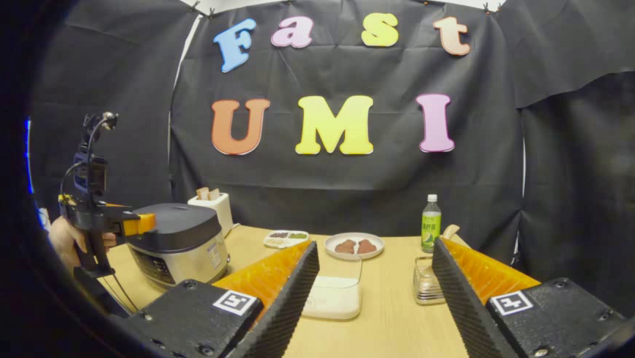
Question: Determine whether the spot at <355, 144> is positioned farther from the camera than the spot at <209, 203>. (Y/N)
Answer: Y

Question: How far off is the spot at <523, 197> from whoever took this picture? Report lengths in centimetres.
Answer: 79.8 cm

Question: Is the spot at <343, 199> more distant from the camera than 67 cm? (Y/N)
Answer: Y

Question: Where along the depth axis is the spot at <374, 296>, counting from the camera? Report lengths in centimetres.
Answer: 47.4 cm

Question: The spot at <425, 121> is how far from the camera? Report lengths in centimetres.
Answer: 94.3 cm

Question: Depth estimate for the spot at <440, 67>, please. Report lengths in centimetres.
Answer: 91.2 cm

